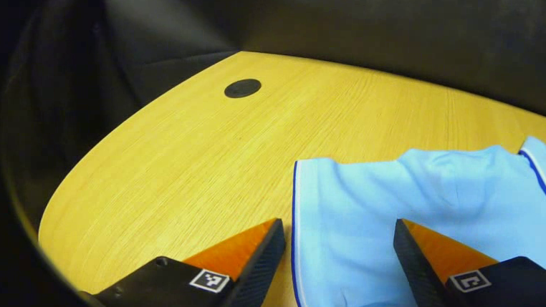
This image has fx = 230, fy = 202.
Input: The wooden table at x=183, y=170: how much farther than the light blue polo shirt at x=455, y=213? Roughly is fine.
Output: That's about 9 centimeters.
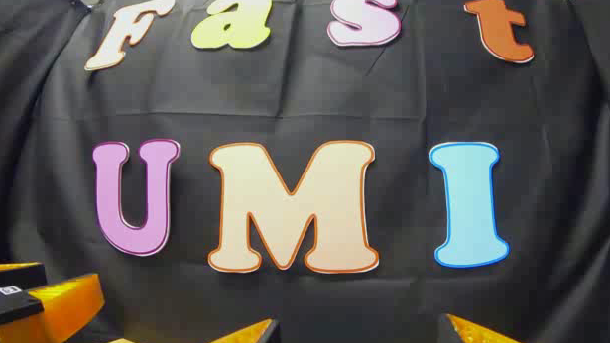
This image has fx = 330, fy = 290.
Input: The point at x=367, y=42: how much farther than the point at x=146, y=270? Roughly is fine.
Output: That's about 13 centimeters.
